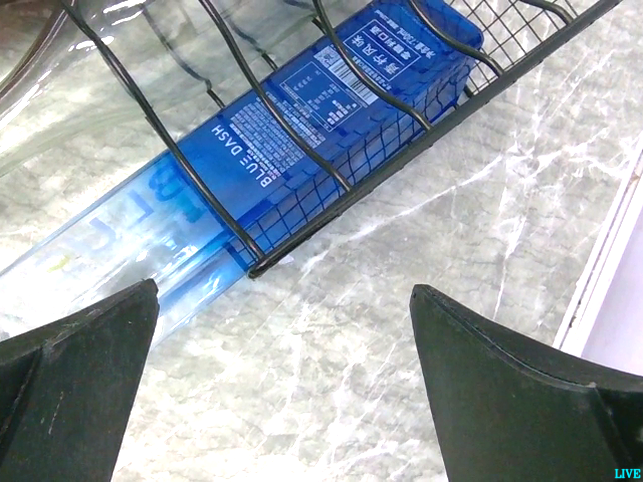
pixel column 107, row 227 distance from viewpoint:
20 centimetres
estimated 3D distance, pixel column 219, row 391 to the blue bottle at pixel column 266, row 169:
15 centimetres
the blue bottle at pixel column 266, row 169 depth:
20 centimetres
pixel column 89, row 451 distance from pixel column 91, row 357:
2 centimetres
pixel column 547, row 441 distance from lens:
7 centimetres
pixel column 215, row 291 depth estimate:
23 centimetres
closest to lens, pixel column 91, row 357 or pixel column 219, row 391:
Pixel column 91, row 357
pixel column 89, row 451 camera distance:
10 centimetres
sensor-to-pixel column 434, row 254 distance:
30 centimetres
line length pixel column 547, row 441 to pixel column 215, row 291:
19 centimetres
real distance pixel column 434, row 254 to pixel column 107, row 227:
21 centimetres
